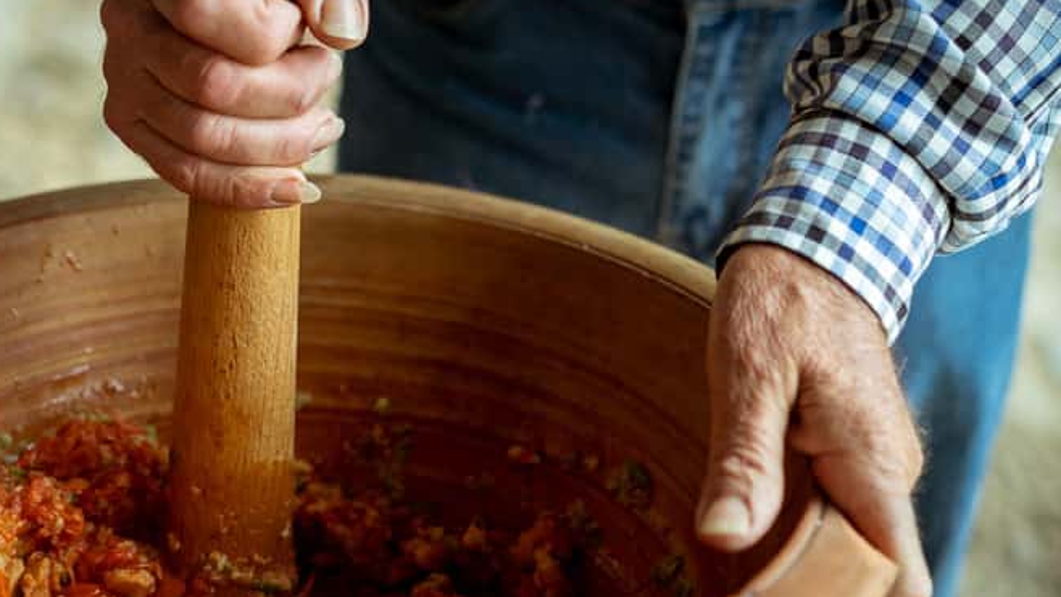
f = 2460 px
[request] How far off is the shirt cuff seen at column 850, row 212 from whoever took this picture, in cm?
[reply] approx. 108.0 cm
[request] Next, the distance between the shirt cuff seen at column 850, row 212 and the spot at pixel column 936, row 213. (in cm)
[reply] approx. 6.9 cm
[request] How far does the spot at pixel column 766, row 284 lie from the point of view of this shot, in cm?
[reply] approx. 106.2 cm
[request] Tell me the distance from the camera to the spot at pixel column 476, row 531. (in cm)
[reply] approx. 117.6 cm
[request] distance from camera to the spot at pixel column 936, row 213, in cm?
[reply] approx. 112.9 cm
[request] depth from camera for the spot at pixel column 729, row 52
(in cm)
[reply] approx. 139.5 cm
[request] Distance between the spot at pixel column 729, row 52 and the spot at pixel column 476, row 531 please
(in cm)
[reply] approx. 36.6 cm
